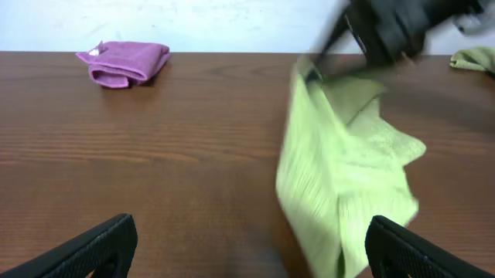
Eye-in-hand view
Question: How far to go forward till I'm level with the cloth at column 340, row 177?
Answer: Something like 171mm.

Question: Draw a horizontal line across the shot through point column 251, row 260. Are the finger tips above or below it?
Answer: In the shot, the finger tips are above point column 251, row 260.

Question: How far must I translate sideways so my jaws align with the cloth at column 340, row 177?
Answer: Estimate: 106mm right.

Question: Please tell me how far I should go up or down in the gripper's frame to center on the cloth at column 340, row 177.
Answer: Go 96mm down.

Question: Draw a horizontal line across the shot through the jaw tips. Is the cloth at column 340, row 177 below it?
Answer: No.

